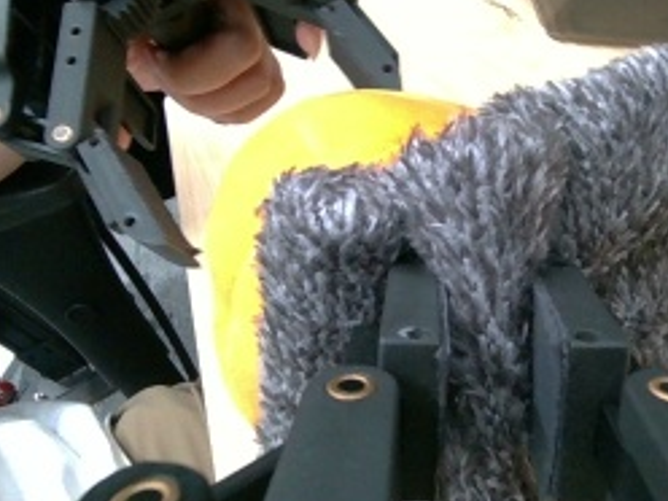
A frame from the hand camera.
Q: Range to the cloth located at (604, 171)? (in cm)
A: Maybe 8.8cm.
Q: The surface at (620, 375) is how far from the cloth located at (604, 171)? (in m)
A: Roughly 0.035m in a straight line.
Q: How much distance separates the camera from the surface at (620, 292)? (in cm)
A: Roughly 9.9cm.
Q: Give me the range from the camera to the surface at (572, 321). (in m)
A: 0.074m.
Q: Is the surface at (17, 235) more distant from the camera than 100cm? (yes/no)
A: no
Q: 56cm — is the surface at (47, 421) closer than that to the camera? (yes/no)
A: yes
